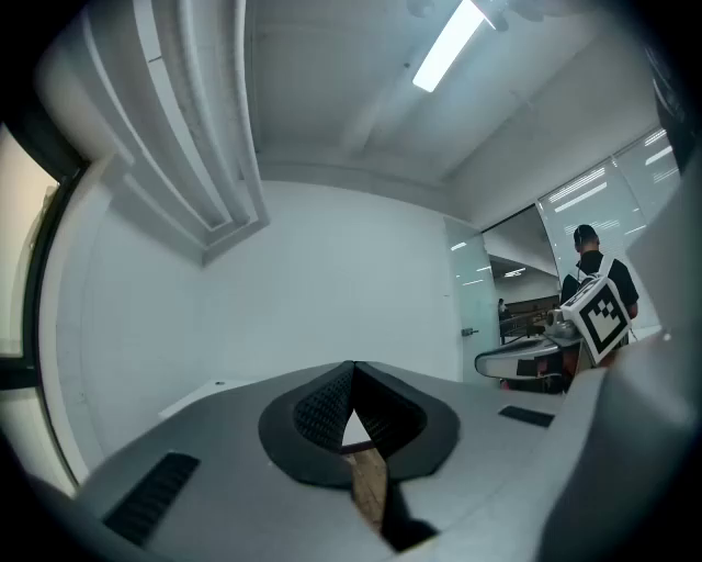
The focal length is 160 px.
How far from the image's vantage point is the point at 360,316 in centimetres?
133.7

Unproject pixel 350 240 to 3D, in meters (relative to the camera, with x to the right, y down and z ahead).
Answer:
(-0.018, -0.362, 1.481)

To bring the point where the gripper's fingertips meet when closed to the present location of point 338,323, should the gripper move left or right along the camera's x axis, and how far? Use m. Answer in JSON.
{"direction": "left", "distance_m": 0.119}

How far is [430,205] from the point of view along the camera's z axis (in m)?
2.050

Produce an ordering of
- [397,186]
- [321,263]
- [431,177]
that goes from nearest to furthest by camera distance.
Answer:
[321,263]
[397,186]
[431,177]

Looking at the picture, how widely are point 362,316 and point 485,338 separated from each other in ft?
5.449

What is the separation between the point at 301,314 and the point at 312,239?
2.082ft

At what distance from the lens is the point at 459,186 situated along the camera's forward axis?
234.2cm

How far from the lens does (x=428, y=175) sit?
2293 millimetres

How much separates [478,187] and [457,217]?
1.995 ft

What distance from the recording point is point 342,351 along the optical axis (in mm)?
1231

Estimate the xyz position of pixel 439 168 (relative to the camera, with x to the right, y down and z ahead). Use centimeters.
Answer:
(149.8, -194.0, 234.9)

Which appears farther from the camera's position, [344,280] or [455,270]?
[455,270]

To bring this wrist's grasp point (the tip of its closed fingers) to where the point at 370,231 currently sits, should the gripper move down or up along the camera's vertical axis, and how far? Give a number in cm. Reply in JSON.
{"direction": "up", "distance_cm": 53.6}

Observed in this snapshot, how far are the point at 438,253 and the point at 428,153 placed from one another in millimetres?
1723

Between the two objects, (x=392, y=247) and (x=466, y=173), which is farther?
(x=466, y=173)

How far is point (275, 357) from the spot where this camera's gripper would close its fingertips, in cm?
124.5

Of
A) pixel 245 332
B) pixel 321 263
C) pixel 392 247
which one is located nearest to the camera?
pixel 245 332

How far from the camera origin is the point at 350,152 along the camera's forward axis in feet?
6.191

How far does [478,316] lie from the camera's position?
171.9 centimetres

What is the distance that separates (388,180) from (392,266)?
133.6 centimetres

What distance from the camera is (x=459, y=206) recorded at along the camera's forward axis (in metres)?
2.349

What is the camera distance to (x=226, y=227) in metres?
1.204

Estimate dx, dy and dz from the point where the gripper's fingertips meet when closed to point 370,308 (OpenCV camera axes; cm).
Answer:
(14.1, 18.6, 126.6)

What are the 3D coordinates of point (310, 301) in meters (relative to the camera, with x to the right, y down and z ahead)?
(-0.323, 0.161, 1.261)

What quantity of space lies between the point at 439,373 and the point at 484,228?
2129 millimetres

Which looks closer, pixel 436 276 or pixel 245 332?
pixel 245 332
